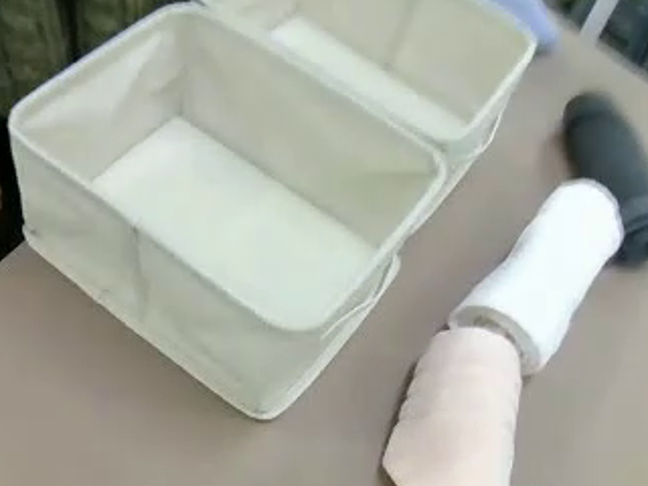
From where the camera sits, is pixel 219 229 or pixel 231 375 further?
pixel 219 229

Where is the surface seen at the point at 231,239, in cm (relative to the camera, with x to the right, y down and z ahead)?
(-8.1, -0.3, 64.7)

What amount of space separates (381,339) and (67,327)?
0.870ft

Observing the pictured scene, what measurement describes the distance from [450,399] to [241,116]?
32.0cm

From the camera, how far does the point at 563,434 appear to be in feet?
2.036

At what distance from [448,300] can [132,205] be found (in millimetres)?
299

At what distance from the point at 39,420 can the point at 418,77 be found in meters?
0.540

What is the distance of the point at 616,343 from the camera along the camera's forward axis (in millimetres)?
694

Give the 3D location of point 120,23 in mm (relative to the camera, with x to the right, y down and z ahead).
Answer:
(-190, -215, 668)

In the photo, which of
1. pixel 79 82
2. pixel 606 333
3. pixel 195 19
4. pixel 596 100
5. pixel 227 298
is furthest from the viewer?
pixel 596 100

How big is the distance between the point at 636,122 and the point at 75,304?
2.406ft

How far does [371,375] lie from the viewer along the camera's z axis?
60.7 cm

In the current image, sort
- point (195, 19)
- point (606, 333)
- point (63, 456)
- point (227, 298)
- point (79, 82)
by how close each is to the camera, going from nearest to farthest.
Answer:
point (227, 298), point (63, 456), point (79, 82), point (195, 19), point (606, 333)

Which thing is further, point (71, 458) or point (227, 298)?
point (71, 458)

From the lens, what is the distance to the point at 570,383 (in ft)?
2.145

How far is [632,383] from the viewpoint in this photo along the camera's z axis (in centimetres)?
67.2

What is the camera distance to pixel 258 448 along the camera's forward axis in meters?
0.547

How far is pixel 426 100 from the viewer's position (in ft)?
2.668

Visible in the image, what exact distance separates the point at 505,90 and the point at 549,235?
0.450 ft

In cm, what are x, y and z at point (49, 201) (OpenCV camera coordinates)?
(-20.4, -3.4, 52.3)

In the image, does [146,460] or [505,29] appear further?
[505,29]

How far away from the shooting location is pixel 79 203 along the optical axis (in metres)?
0.496

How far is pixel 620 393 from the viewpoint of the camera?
662 mm
